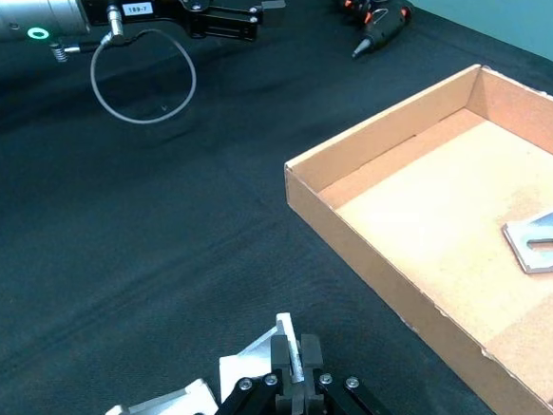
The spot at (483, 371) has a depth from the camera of 7 in.
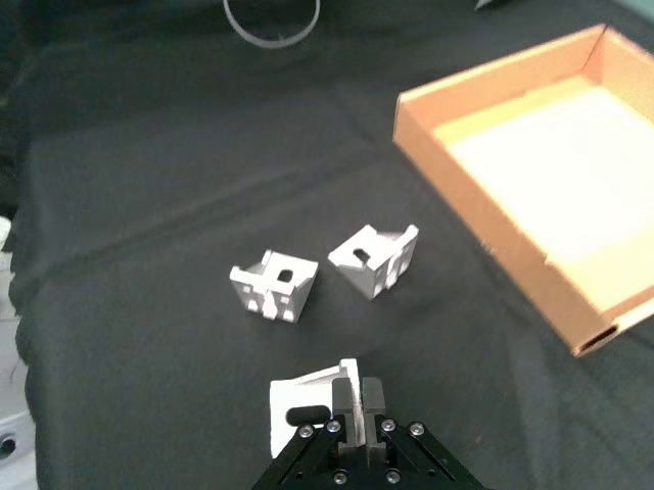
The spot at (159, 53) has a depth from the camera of 15 in.
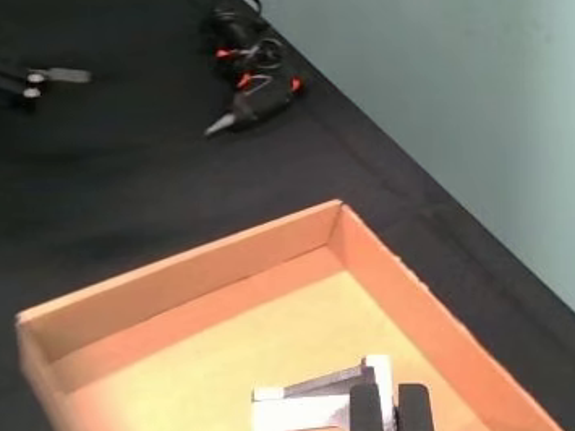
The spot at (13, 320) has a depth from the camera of 14 in.
